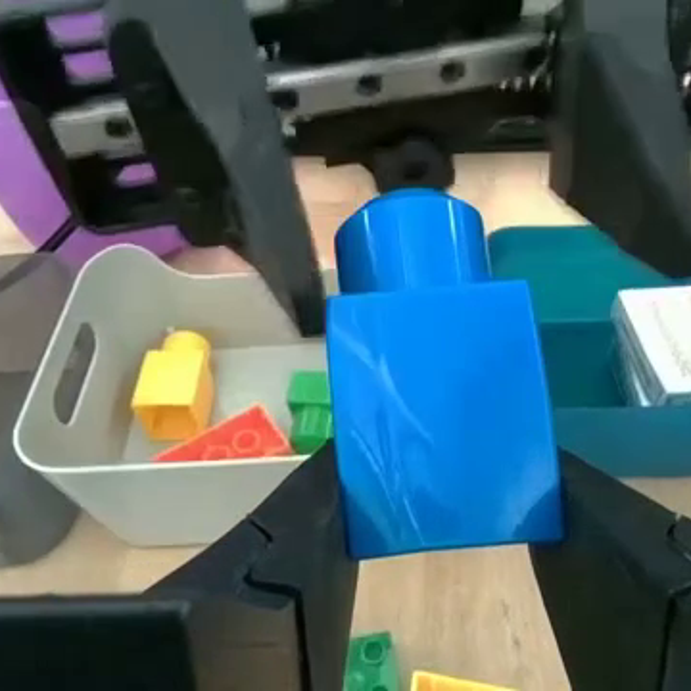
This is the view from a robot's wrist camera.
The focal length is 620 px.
To set a cup down right next to the white bin at <169, 505>, which side of the image should it go on, left or right?
=> Left
If a text caption were centered exactly between the yellow block at <173, 390> and the blue block at <438, 382>, on which side of the caption would the blue block at <438, 382> be: right or left?
=> Right
Reading the image from its right edge, does the yellow block at <173, 390> come later than the blue block at <438, 382>?
=> Yes
Right or left: which direction should I push the white bin at <169, 505> to widen its gap from the photo's centre line?
=> Left
